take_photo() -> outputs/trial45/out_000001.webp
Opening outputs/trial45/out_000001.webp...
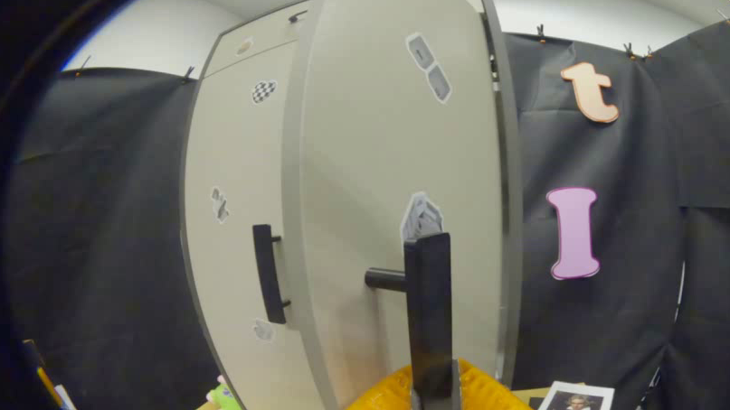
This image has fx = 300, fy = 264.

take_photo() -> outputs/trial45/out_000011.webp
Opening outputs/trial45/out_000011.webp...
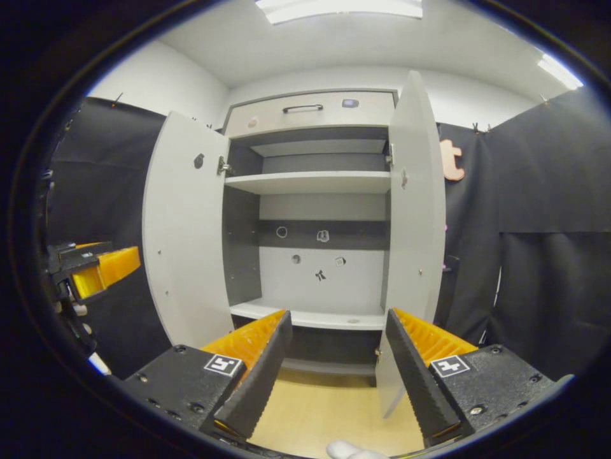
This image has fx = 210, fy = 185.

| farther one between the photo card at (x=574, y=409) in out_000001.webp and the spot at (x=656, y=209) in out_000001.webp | The spot at (x=656, y=209) in out_000001.webp |
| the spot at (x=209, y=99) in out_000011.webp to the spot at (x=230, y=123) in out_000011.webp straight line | 125.6 cm |
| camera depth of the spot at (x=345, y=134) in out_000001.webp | 15.2 cm |
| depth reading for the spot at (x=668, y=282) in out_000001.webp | 53.2 cm |
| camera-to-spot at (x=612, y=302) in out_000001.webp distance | 61.5 cm |
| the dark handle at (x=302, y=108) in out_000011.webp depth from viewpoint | 49.5 cm |
